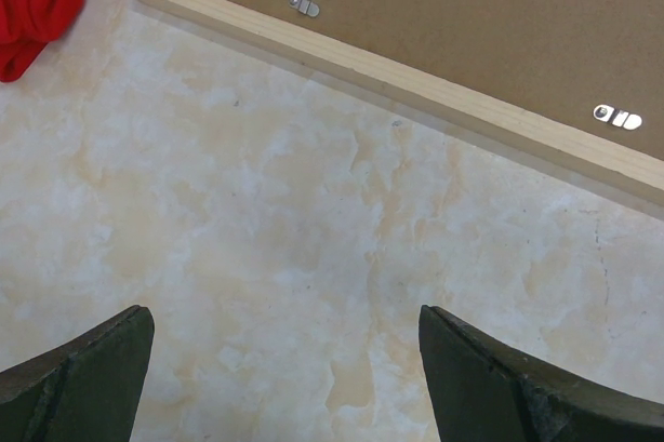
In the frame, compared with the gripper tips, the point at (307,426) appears lower.
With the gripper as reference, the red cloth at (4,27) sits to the left.
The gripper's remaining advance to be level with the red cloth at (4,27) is 236 mm.
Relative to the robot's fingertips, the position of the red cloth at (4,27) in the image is higher.
